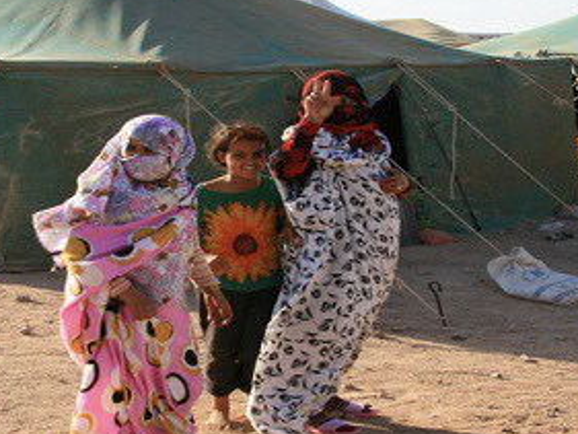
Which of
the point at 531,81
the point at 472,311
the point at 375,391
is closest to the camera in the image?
the point at 375,391

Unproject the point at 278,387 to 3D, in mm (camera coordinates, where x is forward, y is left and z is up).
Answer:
(4848, 38, -633)

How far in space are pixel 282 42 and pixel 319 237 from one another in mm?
5202

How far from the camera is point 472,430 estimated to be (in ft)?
16.8

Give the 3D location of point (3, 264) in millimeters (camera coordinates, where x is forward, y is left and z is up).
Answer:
(8656, 1906, -315)

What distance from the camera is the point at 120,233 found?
4.08 metres

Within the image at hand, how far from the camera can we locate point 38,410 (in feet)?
17.6

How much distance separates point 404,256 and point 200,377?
5.26 meters

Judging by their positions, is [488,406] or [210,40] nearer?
[488,406]

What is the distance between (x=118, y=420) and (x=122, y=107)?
16.4ft

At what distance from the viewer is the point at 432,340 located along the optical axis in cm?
694

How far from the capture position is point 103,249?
406 centimetres

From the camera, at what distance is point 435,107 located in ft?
33.4

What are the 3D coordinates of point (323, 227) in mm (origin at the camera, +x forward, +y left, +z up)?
(4856, -128, -38)

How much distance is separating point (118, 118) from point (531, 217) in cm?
387

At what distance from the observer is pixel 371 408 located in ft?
17.5

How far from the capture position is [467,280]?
8606mm

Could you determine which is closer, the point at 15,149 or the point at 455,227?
the point at 15,149

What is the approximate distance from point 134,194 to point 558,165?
311 inches

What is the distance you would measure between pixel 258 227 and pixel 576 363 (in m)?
2.27

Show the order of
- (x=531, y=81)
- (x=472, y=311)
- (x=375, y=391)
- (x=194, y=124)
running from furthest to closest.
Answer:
(x=531, y=81) > (x=194, y=124) > (x=472, y=311) > (x=375, y=391)

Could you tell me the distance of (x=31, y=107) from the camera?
8.66 meters
